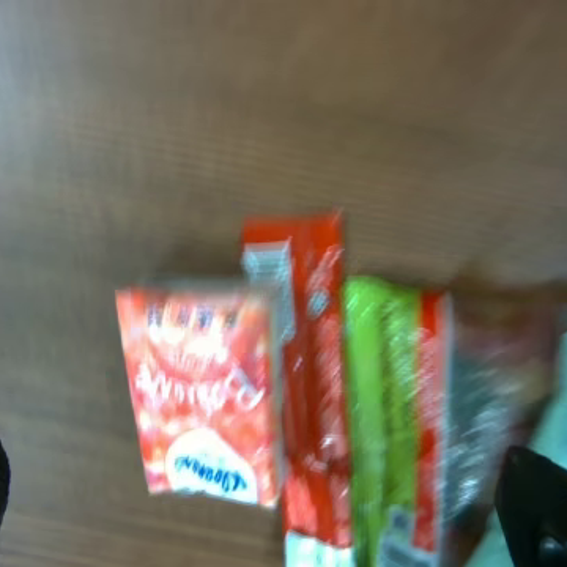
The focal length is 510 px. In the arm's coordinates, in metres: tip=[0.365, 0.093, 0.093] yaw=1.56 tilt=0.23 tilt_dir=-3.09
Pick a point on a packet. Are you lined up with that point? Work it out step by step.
Packet: at (196, 331)
Spot straight below the gripper: (255, 355)
Gap right in the picture ≈ -0.019 m
Gap up in the picture ≈ 0.007 m
Picture right, in the arm's axes = (cos(yaw), sin(yaw)) = (cos(1.56), sin(1.56)) = (0.011, 1.000)
Picture up, in the arm's axes = (-sin(yaw), cos(yaw)) = (-1.000, 0.011)
Move = gap right × picture right + gap up × picture up = -0.019 × (0.011, 1.000) + 0.007 × (-1.000, 0.011) = (-0.007, -0.019) m
Goal = tip + move = (0.365, 0.093) + (-0.007, -0.019) = (0.358, 0.074) m
Distance to move = √((-0.007)² + (-0.019)²) = 0.02025 m
Lined up (within 0.02 m)? 0.02025 ≥ 0.02, so no
